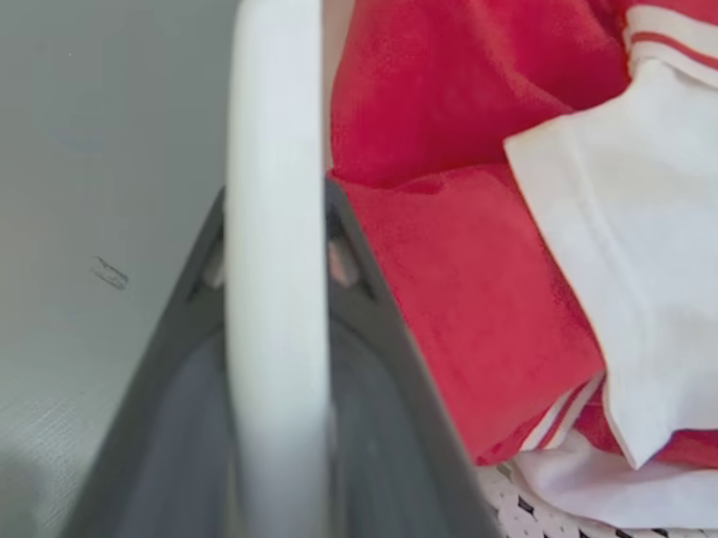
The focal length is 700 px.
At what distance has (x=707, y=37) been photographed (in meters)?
0.166

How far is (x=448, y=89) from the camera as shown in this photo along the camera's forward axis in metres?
0.172

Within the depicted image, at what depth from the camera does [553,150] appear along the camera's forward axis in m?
0.166

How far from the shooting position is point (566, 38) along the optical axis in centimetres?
17.1

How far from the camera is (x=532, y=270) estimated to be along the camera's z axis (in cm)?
17.7

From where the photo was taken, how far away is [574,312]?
7.25 inches

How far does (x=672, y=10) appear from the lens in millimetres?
167

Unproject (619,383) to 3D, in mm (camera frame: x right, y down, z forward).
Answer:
(63, 27, 187)

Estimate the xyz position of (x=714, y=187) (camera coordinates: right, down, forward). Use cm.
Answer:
(8.5, -2.0, 17.7)

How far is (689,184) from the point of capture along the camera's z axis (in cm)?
17.5

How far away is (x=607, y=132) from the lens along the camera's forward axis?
16.5 cm
